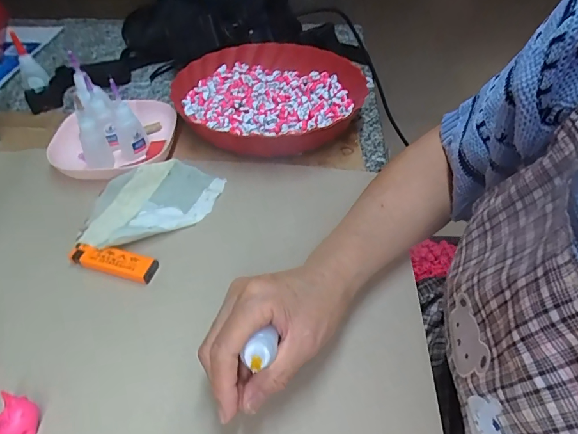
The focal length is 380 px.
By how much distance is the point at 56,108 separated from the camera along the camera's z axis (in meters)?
0.546

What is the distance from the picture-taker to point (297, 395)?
282 mm

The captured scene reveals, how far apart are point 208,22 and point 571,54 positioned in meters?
0.514

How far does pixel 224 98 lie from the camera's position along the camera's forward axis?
0.529 metres

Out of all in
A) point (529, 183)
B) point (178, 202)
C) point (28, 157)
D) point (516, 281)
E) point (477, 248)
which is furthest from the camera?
point (28, 157)

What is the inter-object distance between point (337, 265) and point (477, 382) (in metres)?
0.118

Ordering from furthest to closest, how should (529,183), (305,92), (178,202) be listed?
(305,92) > (178,202) > (529,183)

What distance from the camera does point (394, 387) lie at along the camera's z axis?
290 mm

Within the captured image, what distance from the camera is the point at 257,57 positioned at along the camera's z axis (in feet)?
1.925

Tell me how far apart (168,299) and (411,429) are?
216mm

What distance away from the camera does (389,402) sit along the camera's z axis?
0.282 metres

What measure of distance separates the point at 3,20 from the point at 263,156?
0.746 meters

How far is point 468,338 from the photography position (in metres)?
0.239

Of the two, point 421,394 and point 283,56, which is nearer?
point 421,394

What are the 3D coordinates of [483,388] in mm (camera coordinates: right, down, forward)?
(110, 97, 217)

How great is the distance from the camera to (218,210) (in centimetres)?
40.2

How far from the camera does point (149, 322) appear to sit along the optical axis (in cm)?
32.1

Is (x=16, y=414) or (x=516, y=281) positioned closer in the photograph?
(x=516, y=281)

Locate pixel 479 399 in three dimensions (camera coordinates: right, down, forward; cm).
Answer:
(11.0, 10.6, 22.2)

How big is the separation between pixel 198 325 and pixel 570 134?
290mm

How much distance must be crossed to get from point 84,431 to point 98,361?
0.169 ft

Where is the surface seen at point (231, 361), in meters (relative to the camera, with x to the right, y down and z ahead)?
(-0.035, 0.089, 0.237)

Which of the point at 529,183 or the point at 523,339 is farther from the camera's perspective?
the point at 529,183
